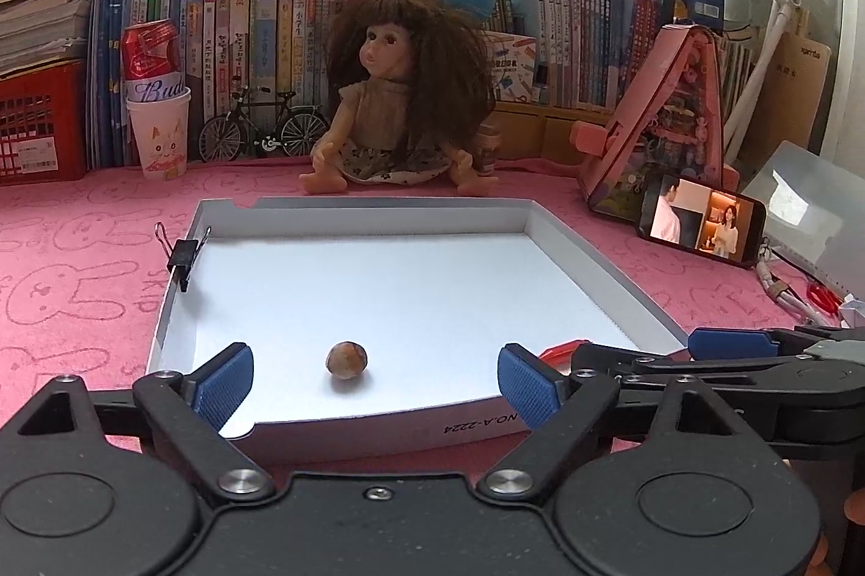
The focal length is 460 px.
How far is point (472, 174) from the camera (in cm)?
51.5
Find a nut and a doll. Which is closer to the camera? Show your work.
Nut: at (347, 360), depth ≈ 22.5 cm
Doll: at (406, 99), depth ≈ 48.2 cm
Depths: 22.5 < 48.2
Answer: nut
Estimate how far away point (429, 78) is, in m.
0.45
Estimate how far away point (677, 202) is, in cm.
42.5
